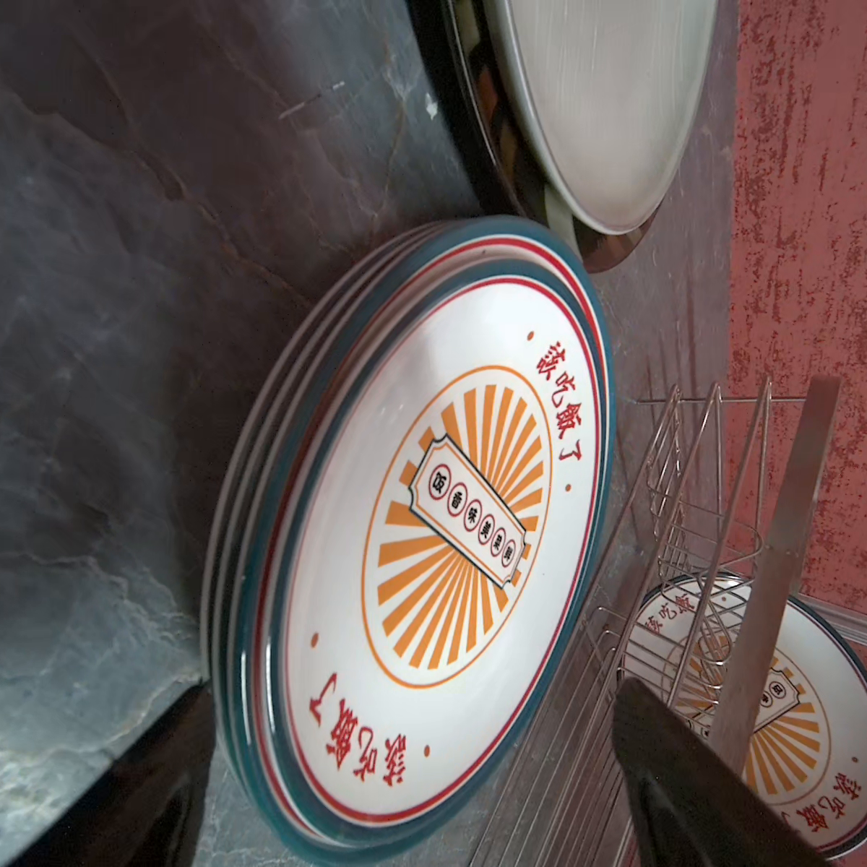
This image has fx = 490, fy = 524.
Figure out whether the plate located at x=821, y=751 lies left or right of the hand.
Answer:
right
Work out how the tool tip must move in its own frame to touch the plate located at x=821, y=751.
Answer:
Right by 29.5 cm, down by 26.0 cm, forward by 15.1 cm.
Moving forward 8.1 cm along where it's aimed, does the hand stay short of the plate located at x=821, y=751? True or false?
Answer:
True.
